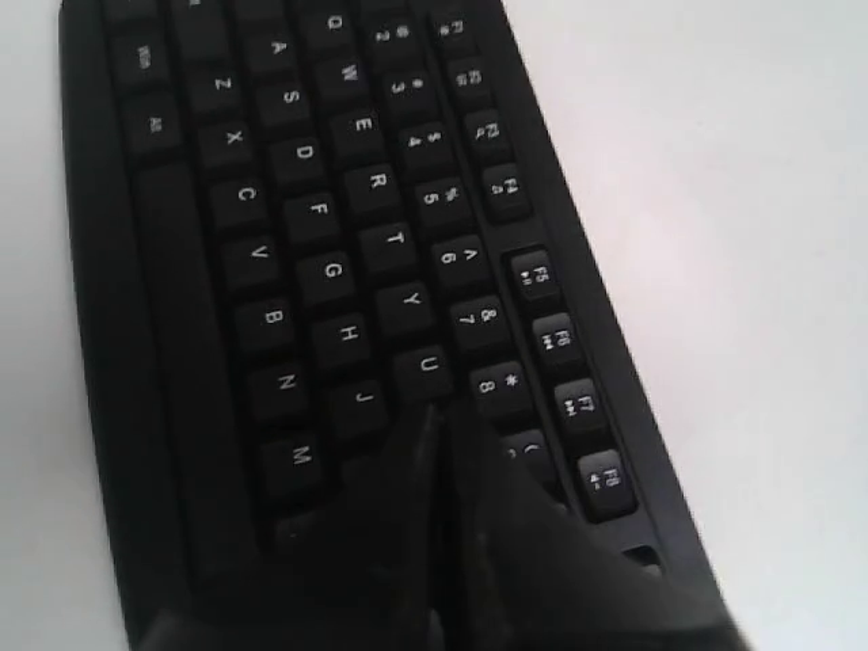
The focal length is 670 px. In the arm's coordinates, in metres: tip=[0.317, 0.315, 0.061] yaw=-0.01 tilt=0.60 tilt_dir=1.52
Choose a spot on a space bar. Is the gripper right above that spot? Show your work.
Space bar: pixel (194, 379)
Going straight down, the gripper lands at: (428, 478)
Offset right in the image: about -0.062 m
Offset up in the image: about 0.024 m
Image right, in the arm's axes = (cos(yaw), sin(yaw)) = (cos(-0.01), sin(-0.01)) = (1.000, -0.010)
Image up, in the arm's axes = (-sin(yaw), cos(yaw)) = (0.010, 1.000)
Move = offset right * image right + offset up * image up = -0.062 * (1.000, -0.010) + 0.024 * (0.010, 1.000) = (-0.062, 0.025) m
Target = tip + move = (0.317, 0.315) + (-0.062, 0.025) = (0.255, 0.340) m
Distance to move = sqrt((-0.062)^2 + 0.025^2) = 0.067 m
Lined up (within 0.02 m)? 0.067 >= 0.02, so no
